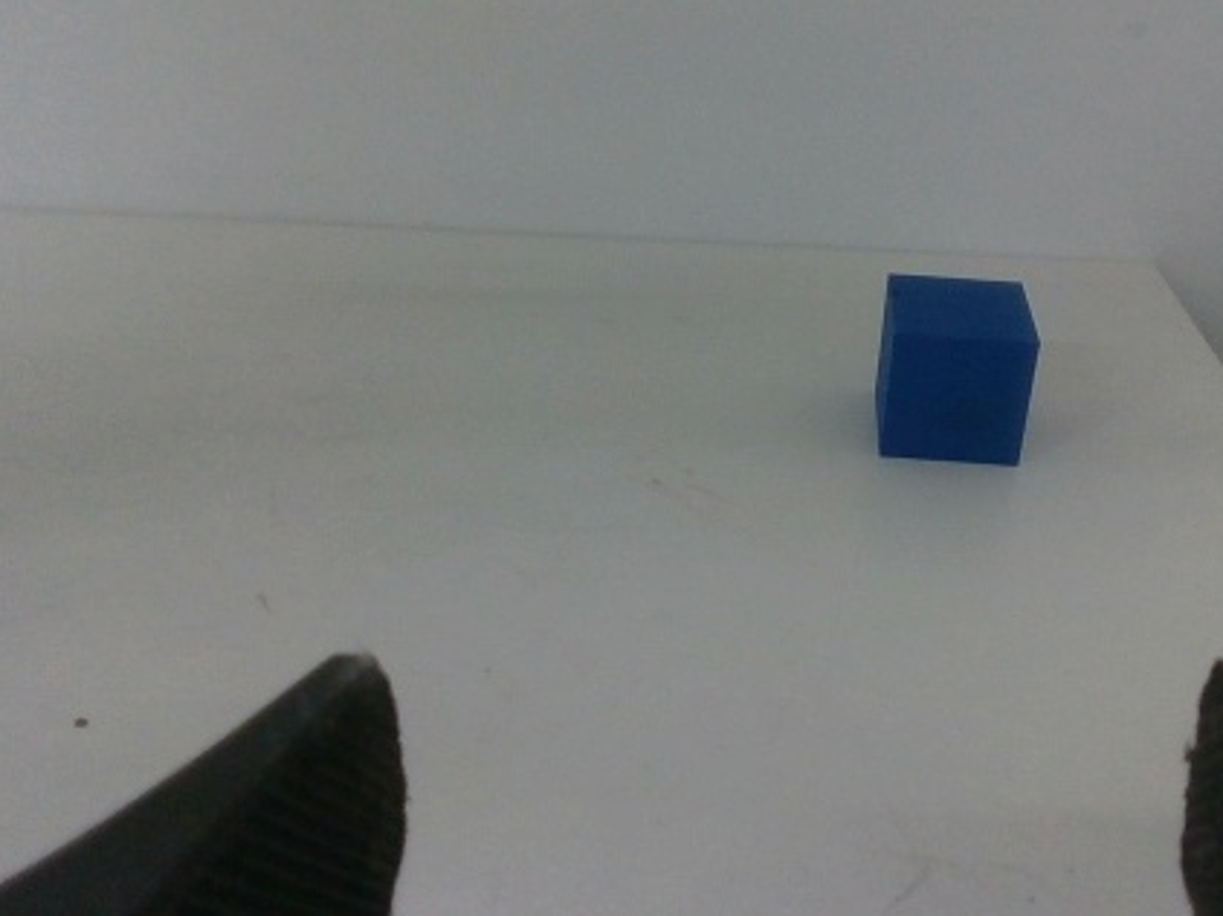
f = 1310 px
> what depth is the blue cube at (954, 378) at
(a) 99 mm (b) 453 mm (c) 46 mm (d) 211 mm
b
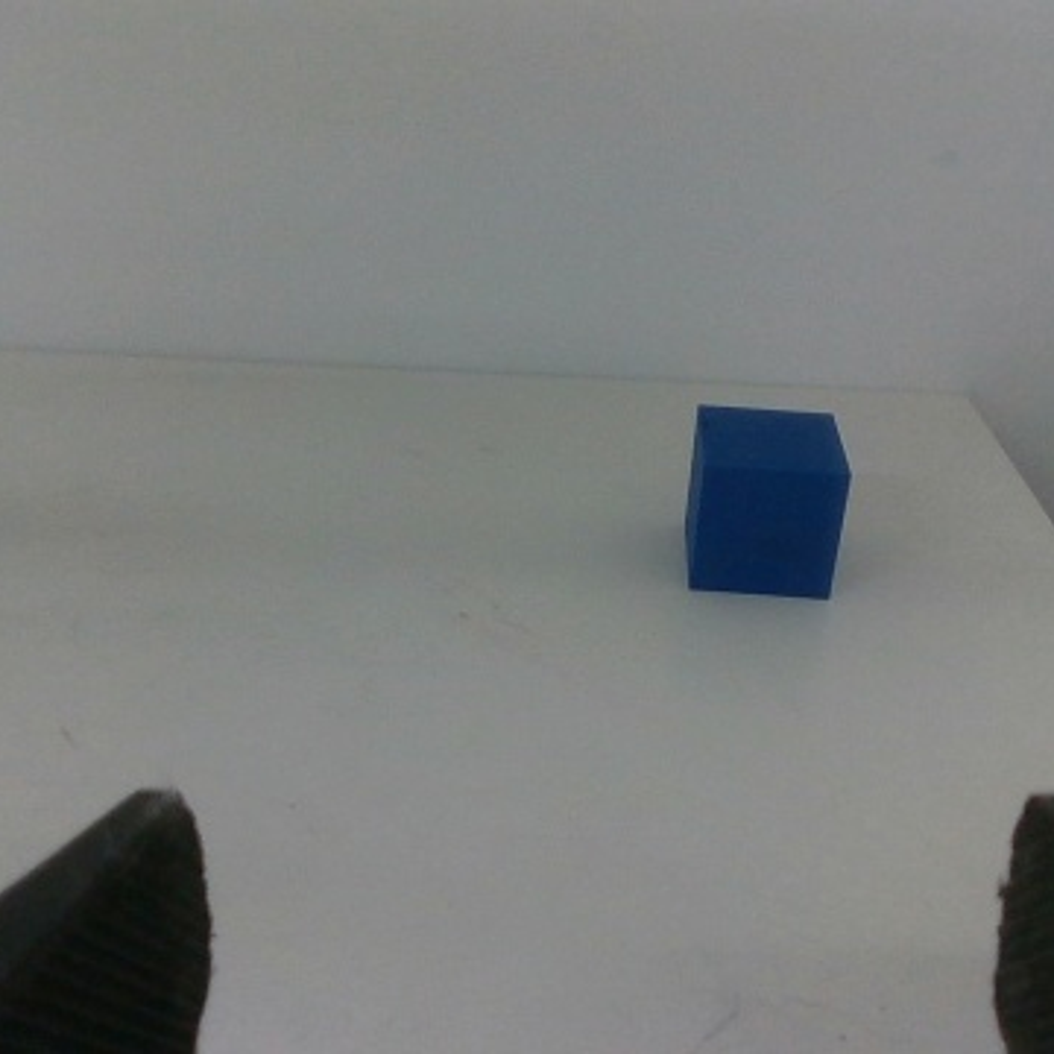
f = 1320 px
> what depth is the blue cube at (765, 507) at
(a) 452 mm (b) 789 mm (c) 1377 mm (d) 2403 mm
a
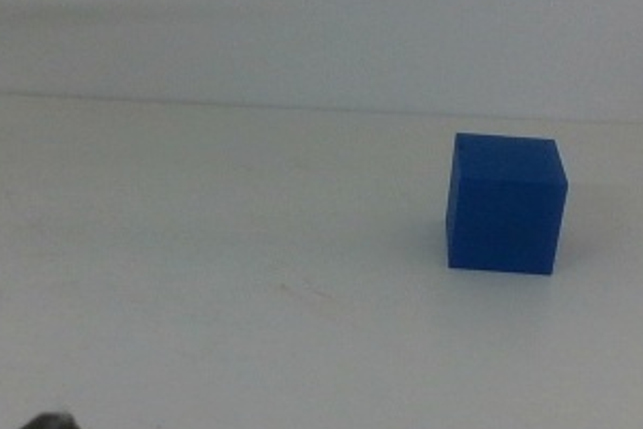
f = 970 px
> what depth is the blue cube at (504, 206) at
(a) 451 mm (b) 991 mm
a
